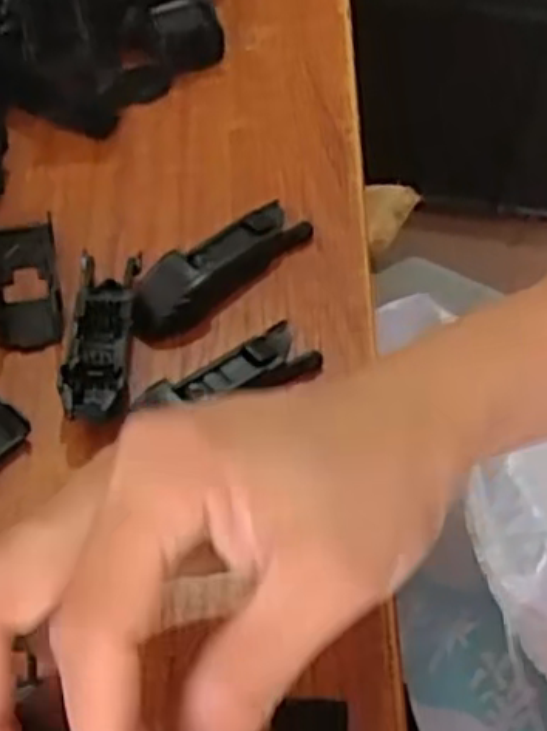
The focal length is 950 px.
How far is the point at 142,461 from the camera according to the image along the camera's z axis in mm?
184

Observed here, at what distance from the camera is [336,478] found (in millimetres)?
192

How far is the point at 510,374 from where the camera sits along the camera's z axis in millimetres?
234

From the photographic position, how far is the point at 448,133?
3.751 ft

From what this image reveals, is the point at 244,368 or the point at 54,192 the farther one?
the point at 54,192

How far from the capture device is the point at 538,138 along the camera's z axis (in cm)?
115.0

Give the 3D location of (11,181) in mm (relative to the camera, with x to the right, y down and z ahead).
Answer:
(-98, -66, 364)

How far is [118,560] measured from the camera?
17.5 centimetres

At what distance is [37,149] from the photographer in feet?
1.23

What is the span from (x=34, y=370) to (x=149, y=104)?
0.441 feet

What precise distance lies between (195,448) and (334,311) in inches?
6.16

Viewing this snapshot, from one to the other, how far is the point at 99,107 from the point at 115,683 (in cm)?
26.1

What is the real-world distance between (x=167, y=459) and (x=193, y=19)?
0.870ft

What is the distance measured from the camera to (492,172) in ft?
3.92

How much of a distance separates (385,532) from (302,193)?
0.20 m

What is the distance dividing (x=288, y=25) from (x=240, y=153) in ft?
0.25

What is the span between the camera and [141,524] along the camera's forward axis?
7.03 inches

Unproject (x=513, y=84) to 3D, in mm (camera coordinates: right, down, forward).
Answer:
(253, -291, 1083)

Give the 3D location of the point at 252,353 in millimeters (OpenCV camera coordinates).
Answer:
(-7, -3, 306)
